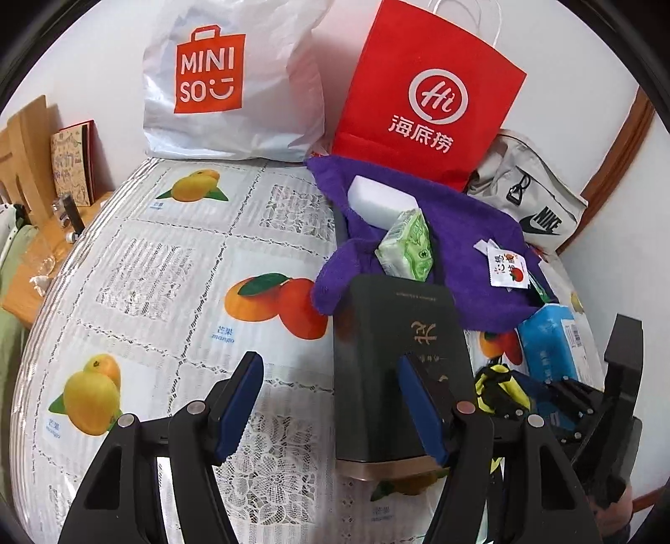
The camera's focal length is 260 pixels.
Hey, which is nearer the camera, the surface at (x=176, y=329) or the surface at (x=443, y=375)? Use a full sentence. The surface at (x=176, y=329) and the surface at (x=443, y=375) differ in depth, and the closer of them is the surface at (x=443, y=375).
Compute the depth of the surface at (x=217, y=337) in camera coordinates. Use a full sentence. The range from the camera to the surface at (x=217, y=337) is 6.7 in.
Is the surface at (x=181, y=175) more remote from the camera than the surface at (x=399, y=179)? Yes or no? No
The surface at (x=178, y=245) — depth? Use a full sentence. In this image, the depth of the surface at (x=178, y=245) is roughly 8.0 in.
please estimate depth for the surface at (x=164, y=109)
Use a full sentence. In this image, the depth of the surface at (x=164, y=109) is roughly 7.8 in.
